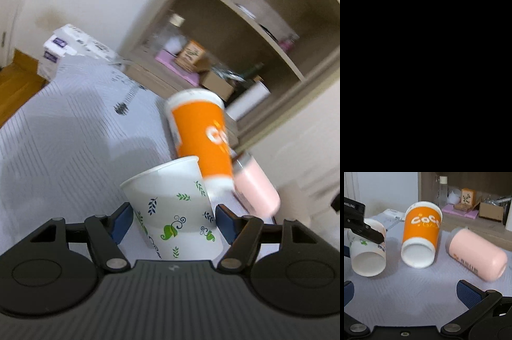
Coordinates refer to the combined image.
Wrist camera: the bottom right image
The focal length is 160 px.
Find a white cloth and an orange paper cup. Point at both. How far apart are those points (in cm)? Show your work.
White cloth: pixel (406, 290), depth: about 24.7 cm
Orange paper cup: pixel (420, 234), depth: about 27.5 cm
Gap in the image plane: about 9.3 cm
Depth gap = 27.5 - 24.7 = 2.8 cm
Distance = sqrt(gap in the image plane^2 + depth gap^2) = sqrt(9.3^2 + 2.8^2) = 9.7 cm
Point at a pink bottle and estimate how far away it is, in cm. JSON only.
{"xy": [477, 253], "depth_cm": 24.4}
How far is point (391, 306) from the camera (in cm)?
22.1
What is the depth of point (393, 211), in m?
1.041
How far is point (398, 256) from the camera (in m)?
0.321
